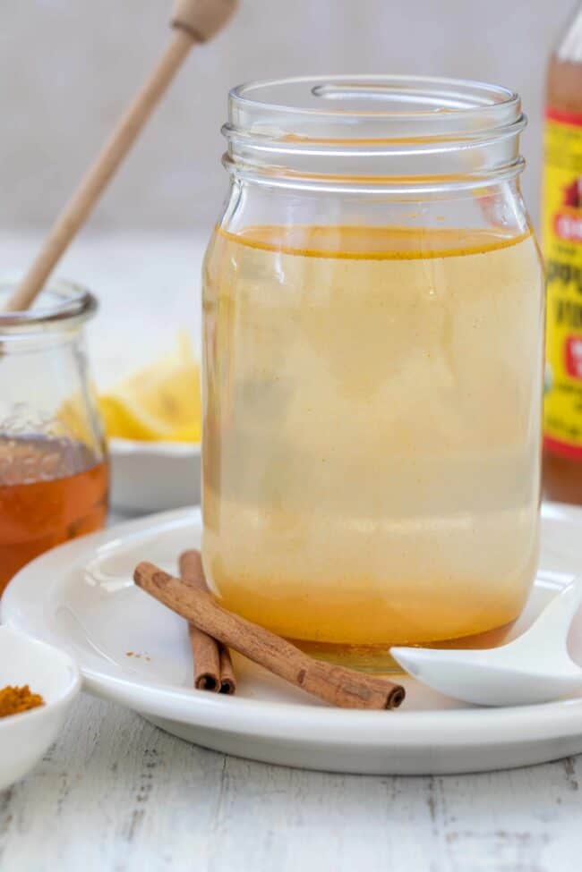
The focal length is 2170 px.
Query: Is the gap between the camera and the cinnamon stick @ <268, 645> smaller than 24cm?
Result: No
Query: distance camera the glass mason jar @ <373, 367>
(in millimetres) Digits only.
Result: 482
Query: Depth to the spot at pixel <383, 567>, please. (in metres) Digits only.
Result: 0.488
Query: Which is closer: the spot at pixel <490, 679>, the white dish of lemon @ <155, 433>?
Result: spot at pixel <490, 679>
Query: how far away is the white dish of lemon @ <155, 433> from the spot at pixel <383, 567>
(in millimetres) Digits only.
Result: 187
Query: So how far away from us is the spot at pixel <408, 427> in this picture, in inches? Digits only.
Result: 19.1
